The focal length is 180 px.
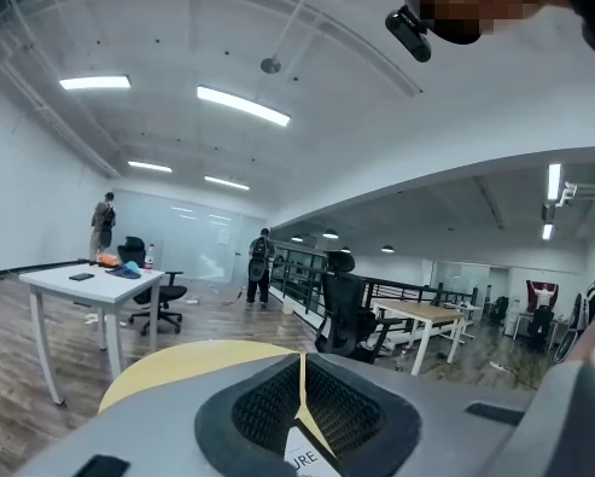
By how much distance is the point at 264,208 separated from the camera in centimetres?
622.1

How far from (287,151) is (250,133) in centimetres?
97.7

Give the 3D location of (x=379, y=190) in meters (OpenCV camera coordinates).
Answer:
(1.061, -0.652, 2.265)

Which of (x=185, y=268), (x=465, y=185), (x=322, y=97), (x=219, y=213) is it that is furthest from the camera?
(x=219, y=213)

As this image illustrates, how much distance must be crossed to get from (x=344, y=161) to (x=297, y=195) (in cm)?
180.1

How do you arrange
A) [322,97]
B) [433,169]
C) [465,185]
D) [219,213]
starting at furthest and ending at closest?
1. [219,213]
2. [465,185]
3. [322,97]
4. [433,169]

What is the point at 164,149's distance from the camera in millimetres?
4290

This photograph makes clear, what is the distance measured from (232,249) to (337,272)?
4.92 meters

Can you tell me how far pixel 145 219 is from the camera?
4.62 metres

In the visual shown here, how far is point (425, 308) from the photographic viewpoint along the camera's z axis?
6.316 ft

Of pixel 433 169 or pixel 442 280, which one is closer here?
pixel 433 169

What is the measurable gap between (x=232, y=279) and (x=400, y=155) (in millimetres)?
5319

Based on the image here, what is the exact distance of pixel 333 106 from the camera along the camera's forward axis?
108.08 inches

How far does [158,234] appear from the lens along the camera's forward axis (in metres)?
4.74

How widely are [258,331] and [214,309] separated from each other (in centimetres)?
103.1

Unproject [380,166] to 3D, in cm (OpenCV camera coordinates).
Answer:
(109.3, -99.0, 227.2)

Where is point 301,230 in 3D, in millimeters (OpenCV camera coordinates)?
(127, -304, 6467)

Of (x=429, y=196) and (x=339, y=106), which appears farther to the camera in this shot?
(x=429, y=196)

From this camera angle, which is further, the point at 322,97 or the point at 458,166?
the point at 322,97

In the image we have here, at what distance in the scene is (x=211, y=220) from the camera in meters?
5.47

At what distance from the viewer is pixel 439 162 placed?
1528 millimetres

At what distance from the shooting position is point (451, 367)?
1622 millimetres

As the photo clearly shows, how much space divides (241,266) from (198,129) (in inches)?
157.04
